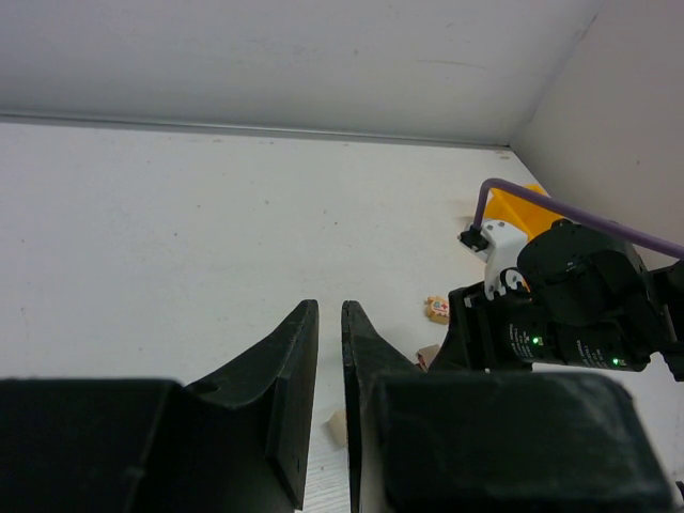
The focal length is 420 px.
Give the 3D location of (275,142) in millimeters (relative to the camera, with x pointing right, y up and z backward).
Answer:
(-119, 203, -709)

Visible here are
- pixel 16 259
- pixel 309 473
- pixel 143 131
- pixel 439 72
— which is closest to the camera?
pixel 309 473

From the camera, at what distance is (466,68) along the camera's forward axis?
81.2cm

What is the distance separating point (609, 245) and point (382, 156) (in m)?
0.56

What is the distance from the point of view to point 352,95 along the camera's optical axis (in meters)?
0.77

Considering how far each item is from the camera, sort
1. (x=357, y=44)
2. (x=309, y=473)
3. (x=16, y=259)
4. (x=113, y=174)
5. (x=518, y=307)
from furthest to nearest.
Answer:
(x=357, y=44), (x=113, y=174), (x=16, y=259), (x=309, y=473), (x=518, y=307)

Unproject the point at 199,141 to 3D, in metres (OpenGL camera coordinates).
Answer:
(-0.229, 0.190, -0.654)

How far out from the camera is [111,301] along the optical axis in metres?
0.45

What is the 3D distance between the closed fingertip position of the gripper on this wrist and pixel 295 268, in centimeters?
40.1

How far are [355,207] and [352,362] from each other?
0.58m

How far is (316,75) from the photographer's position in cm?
71.9

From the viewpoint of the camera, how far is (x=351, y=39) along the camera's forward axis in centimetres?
69.0

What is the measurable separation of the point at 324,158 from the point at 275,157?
0.09 metres

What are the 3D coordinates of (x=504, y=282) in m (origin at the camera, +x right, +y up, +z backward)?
(0.134, -0.017, -0.349)

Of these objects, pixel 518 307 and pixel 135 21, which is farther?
pixel 135 21

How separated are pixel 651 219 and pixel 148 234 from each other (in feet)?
2.76

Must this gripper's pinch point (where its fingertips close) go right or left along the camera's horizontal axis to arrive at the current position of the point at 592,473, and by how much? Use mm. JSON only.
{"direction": "right", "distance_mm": 24}

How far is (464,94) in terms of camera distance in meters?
0.86

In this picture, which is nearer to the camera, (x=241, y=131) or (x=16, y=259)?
(x=16, y=259)

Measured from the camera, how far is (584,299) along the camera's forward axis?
27.3 centimetres

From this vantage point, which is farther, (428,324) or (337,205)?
(337,205)

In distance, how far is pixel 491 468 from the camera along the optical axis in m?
0.03

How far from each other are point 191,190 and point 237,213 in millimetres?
73

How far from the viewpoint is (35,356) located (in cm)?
39.0

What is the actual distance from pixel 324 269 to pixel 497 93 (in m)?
0.61

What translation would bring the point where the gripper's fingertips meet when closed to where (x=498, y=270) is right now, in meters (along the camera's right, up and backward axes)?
(0.136, 0.009, -0.205)

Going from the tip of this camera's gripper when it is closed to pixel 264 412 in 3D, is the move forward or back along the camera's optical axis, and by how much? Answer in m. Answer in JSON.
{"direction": "back", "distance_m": 0.089}
